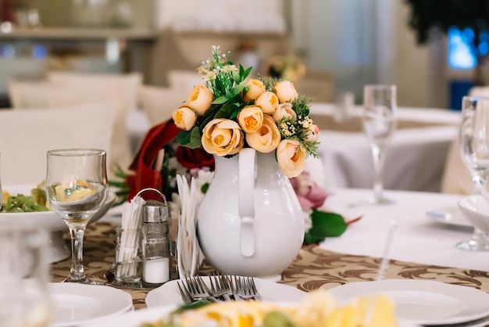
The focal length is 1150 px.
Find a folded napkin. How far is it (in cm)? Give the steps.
Location: (187, 229)
Opposite edges: (184, 177), (188, 276)
Size in pixels = sqrt((188 - 184)^2 + (276 - 177)^2) = 99 px
Actual size: about 13.6 cm
Distance from the camera = focal length * actual size / size in pixels = 1150 * 13.6 / 99 = 158.0 cm
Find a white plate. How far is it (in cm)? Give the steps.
Location: (261, 285)
Opposite edges: (147, 295), (303, 292)
Size in pixels = sqrt((303 - 147)^2 + (295 - 292)^2) = 156 px
Actual size: about 19.4 cm
Distance from the camera = focal length * actual size / size in pixels = 1150 * 19.4 / 156 = 143.0 cm
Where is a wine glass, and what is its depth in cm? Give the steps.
Location: (76, 195)
Opposite edges: (76, 149), (78, 282)
Size in pixels = sqrt((78 - 76)^2 + (282 - 149)^2) = 133 px
Actual size: about 17.7 cm
Distance from the camera = focal length * actual size / size in pixels = 1150 * 17.7 / 133 = 153.0 cm
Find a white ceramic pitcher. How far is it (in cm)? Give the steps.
Location: (250, 217)
Opposite edges: (242, 149), (256, 276)
Size in pixels = sqrt((256 - 242)^2 + (276 - 149)^2) = 128 px
Actual size: about 17.1 cm
Distance from the camera = focal length * actual size / size in pixels = 1150 * 17.1 / 128 = 153.6 cm
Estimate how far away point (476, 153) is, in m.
1.768
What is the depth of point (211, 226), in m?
1.558
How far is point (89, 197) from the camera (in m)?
1.539
